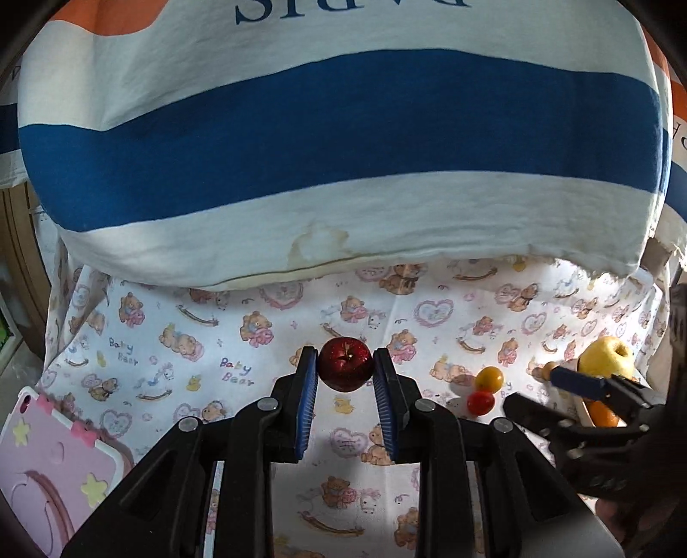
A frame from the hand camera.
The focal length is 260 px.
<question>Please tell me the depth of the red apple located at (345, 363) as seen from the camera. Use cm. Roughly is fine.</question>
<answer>11 cm</answer>
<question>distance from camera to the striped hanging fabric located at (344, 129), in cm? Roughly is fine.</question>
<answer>10 cm</answer>
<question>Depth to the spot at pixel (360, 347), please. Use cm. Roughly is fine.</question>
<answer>12 cm</answer>
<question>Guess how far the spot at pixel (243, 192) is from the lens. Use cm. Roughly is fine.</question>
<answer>11 cm</answer>
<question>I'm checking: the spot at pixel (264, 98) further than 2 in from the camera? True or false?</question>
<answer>True</answer>
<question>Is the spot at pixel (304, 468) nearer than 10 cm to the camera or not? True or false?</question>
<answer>False</answer>
